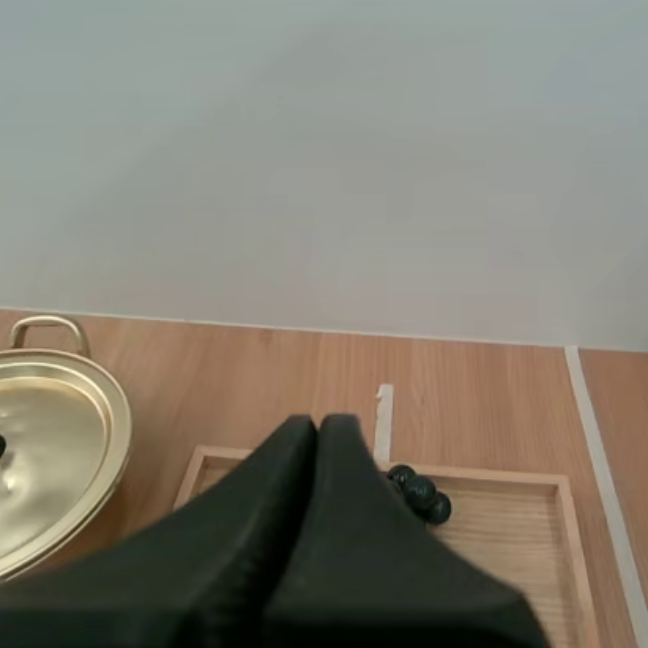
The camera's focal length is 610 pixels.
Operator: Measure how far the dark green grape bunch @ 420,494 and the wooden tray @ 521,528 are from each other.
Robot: approx. 8.4 centimeters
